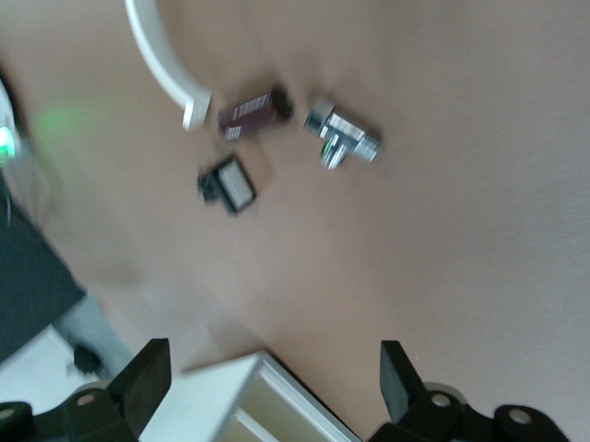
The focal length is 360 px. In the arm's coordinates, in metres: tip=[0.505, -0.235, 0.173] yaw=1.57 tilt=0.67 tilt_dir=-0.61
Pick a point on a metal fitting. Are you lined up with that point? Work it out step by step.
Metal fitting: at (341, 138)
Where the gripper would land if lowered vertically: (374, 184)
Offset right in the picture: about -0.024 m
Offset up in the picture: about 0.044 m
Picture right, in the arm's axes = (cos(yaw), sin(yaw)) = (cos(1.57), sin(1.57)) = (0.001, 1.000)
Picture up, in the arm's axes = (-sin(yaw), cos(yaw)) = (-1.000, 0.001)
Move = offset right * picture right + offset up * picture up = -0.024 * (0.001, 1.000) + 0.044 * (-1.000, 0.001) = (-0.044, -0.024) m
Target = tip + move = (0.505, -0.235) + (-0.044, -0.024) = (0.461, -0.259) m
Length of the move = sqrt((-0.044)^2 + (-0.024)^2) = 0.050 m
Lined up (within 0.02 m)? 0.050 >= 0.02, so no
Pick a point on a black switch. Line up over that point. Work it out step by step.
Black switch: at (227, 183)
Where the gripper would land if lowered vertically: (374, 184)
Offset right in the picture: about -0.132 m
Offset up in the picture: about -0.017 m
Picture right, in the arm's axes = (cos(yaw), sin(yaw)) = (cos(1.57), sin(1.57)) = (0.001, 1.000)
Picture up, in the arm's axes = (-sin(yaw), cos(yaw)) = (-1.000, 0.001)
Move = offset right * picture right + offset up * picture up = -0.132 * (0.001, 1.000) + (-0.017) * (-1.000, 0.001) = (0.017, -0.132) m
Target = tip + move = (0.505, -0.235) + (0.017, -0.132) = (0.522, -0.367) m
Length of the move = sqrt(0.017^2 + (-0.132)^2) = 0.133 m
Lined up before moving (within 0.02 m)? 0.133 >= 0.02, so no
